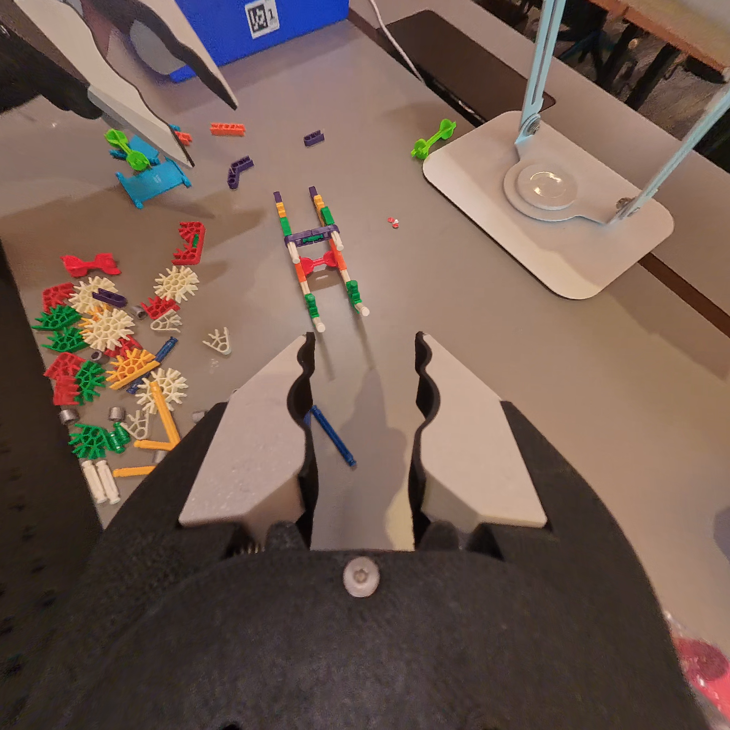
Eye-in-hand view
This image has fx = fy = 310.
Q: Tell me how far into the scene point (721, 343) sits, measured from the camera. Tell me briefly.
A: Close to 26.6 centimetres.
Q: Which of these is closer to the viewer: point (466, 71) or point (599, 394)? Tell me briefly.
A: Closer: point (599, 394)
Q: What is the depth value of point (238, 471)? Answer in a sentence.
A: It's about 7.0 centimetres away.
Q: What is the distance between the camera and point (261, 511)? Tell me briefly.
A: Depth: 6.3 centimetres.
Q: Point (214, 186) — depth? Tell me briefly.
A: Maybe 32.8 centimetres.
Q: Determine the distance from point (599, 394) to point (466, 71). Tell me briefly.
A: roughly 43.5 centimetres
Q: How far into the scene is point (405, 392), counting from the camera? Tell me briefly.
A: 25.2 centimetres or so.
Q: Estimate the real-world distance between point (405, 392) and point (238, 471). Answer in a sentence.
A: My estimate is 19.2 centimetres.
